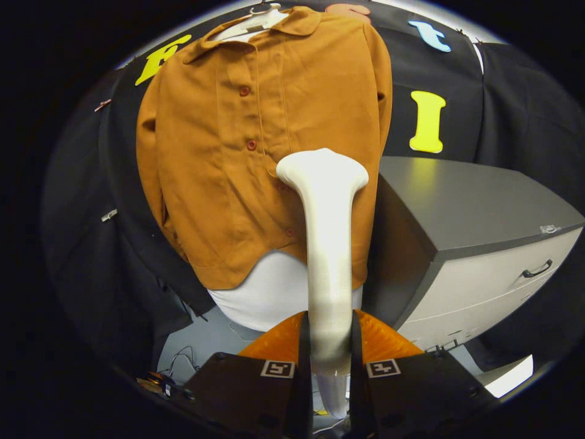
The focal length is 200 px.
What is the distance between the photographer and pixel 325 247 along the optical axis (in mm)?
126

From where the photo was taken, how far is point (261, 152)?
0.851ft

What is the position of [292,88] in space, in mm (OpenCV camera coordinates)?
(-11, -201, 214)

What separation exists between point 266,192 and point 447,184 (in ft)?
0.875

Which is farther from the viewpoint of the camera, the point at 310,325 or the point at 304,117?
the point at 304,117

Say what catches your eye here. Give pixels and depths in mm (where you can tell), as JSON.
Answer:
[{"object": "cabinet", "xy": [485, 244], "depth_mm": 107}, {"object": "hanger", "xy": [255, 20]}]

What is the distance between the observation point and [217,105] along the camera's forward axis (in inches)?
9.07

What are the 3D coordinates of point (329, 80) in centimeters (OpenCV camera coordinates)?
(3.6, -21.5, 20.2)

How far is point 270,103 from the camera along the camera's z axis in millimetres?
226

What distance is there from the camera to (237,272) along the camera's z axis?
13.86 inches

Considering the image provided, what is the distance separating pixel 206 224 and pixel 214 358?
0.282m

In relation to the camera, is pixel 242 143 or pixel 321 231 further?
pixel 242 143

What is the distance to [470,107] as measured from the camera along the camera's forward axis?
0.460 meters

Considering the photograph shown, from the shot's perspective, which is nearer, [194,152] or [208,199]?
[194,152]

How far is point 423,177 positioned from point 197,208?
14.26 inches

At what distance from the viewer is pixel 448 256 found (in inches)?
4.62

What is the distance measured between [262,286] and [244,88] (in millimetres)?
383

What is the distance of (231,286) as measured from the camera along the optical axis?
0.362 metres
